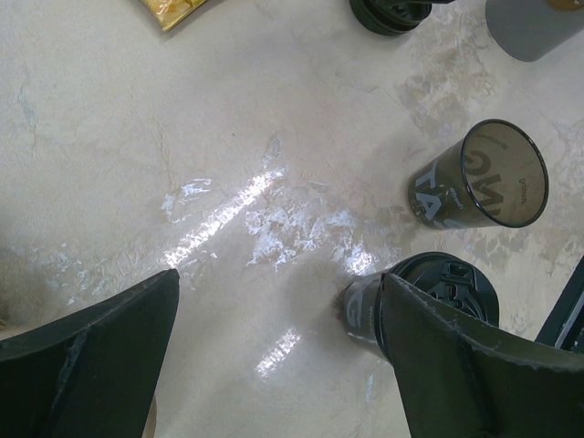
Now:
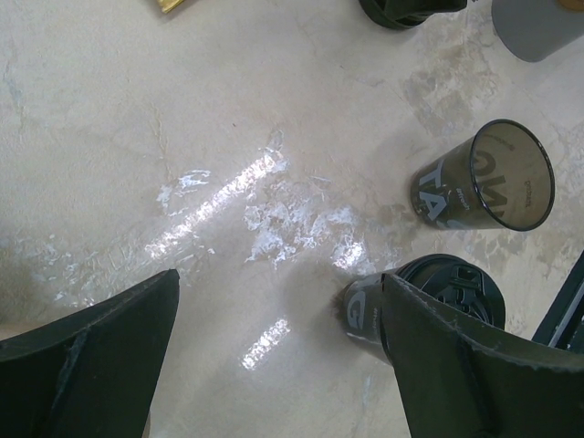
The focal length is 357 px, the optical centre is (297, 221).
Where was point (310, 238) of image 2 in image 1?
[310, 241]
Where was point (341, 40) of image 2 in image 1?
[336, 49]
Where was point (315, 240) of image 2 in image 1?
[314, 243]
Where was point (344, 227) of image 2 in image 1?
[343, 229]
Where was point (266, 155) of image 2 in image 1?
[265, 162]
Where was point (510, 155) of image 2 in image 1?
[504, 154]
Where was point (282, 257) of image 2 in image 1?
[282, 260]
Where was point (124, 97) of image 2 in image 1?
[129, 112]
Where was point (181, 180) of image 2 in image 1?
[183, 188]
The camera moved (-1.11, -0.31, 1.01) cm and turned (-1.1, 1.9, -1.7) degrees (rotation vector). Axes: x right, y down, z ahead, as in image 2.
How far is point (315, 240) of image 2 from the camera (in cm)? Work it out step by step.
In image 1: (314, 243)
Lens distortion: small
With the camera's turn undone = (314, 243) rotated by (1.1, -1.9, 1.7) degrees = (302, 236)
Shift in x = 302 - 315 = -13 px
Pixels from centre = 302 - 297 = 5 px
Depth = (focal length · move right - pixels from centre · move ahead) / shift = (357 · (-1.11) - 5 · 1.01) / (-13) = (-396.27 - 5.05) / (-13) = -401.32 / (-13) = 30.9 cm
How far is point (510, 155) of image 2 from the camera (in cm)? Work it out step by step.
In image 1: (504, 154)
Lens distortion: small
With the camera's turn undone = (504, 154) rotated by (1.1, -1.9, 1.7) degrees = (491, 154)
Shift in x = 491 - 510 = -19 px
Pixels from centre = 491 - 297 = 194 px
Depth = (focal length · move right - pixels from centre · move ahead) / shift = (357 · (-1.11) - 194 · 1.01) / (-19) = (-396.27 - 195.94) / (-19) = -592.21 / (-19) = 31.2 cm
